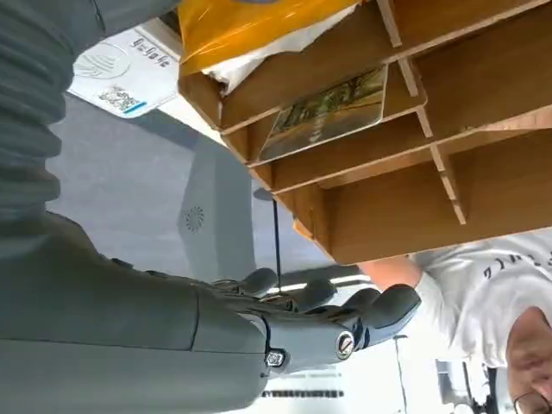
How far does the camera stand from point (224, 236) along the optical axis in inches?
52.36

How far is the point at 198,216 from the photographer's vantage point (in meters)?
1.373

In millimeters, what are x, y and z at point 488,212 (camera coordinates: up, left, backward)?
(-4, -133, -223)

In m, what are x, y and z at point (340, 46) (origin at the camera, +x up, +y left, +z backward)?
(0.072, -0.029, -0.164)

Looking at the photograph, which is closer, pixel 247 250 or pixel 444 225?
pixel 444 225

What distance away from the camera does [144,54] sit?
8.54 inches

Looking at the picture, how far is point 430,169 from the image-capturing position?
0.820 ft

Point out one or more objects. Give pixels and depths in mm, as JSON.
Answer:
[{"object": "card", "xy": [329, 113], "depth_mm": 150}]

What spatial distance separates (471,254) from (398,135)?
698 mm

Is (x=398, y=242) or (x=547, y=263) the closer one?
(x=398, y=242)

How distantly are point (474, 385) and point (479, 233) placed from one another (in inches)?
71.07

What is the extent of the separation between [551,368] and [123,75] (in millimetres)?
827

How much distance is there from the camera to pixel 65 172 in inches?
84.86

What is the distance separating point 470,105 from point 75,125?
1.843 metres

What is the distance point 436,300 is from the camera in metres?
0.775

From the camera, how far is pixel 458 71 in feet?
0.592

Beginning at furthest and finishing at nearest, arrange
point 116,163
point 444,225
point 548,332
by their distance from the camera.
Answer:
point 116,163 → point 548,332 → point 444,225

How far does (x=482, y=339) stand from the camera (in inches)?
29.48
